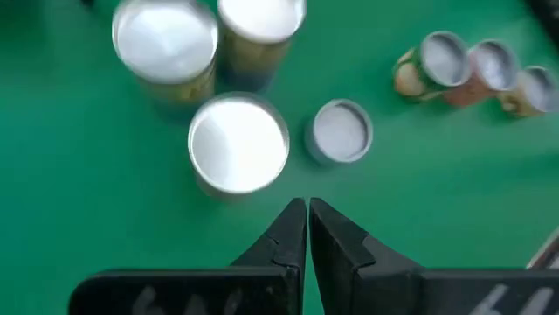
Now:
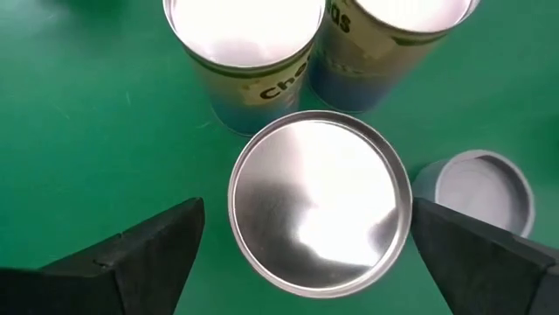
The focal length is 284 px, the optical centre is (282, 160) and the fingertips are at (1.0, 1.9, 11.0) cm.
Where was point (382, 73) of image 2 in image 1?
[264, 66]
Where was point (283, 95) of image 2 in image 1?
[204, 90]
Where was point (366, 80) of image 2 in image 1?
[256, 71]
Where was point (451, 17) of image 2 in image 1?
[290, 27]
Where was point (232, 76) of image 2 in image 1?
[170, 87]
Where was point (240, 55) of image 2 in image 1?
[173, 73]
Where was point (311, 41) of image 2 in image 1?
[213, 57]
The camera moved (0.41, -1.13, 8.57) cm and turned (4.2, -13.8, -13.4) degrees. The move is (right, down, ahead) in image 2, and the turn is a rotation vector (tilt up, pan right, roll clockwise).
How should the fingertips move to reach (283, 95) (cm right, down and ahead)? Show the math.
In image 1: (204, 90)
Lens distortion: small, but the parallax is too slight for a reliable depth
Depth ≈ 14.3 cm
Right of the camera = (x - centre x) * depth / focal length = (283 - 282) * 14.3 / 284 = 0.1 cm
Down from the camera = (y - centre y) * depth / focal length = (95 - 160) * 14.3 / 284 = -3.3 cm
Offset = (right, down, depth) - fingertips = (0.1, -3.3, 14.3) - (1.0, 1.9, 11.0) = (-0.9, -5.2, 3.3) cm
If I closed now, would that point be between the fingertips? no
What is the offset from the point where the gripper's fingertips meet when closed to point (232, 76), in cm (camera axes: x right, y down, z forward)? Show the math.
In image 1: (170, 87)
Lens distortion: small
Corrected for the turn = (170, 87) rotated by (-4.2, 13.8, 13.4) degrees = (260, 98)
Shift in x = 260 - 232 = 28 px
Pixels from centre = 260 - 282 = -22 px
Depth = (focal length * move right - pixels from centre * move ahead) / shift = (284 * 0.41 - (-22) * 8.57) / 28 = (116.44 - (-188.54)) / 28 = 304.98 / 28 = 10.9 cm
Right of the camera = (x - centre x) * depth / focal length = (232 - 282) * 10.9 / 284 = -1.9 cm
Down from the camera = (y - centre y) * depth / focal length = (76 - 160) * 10.9 / 284 = -3.2 cm
Offset = (right, down, depth) - fingertips = (-1.9, -3.2, 10.9) - (1.0, 1.9, 11.0) = (-2.9, -5.1, -0.1) cm
If I closed now, would that point be between the fingertips? no
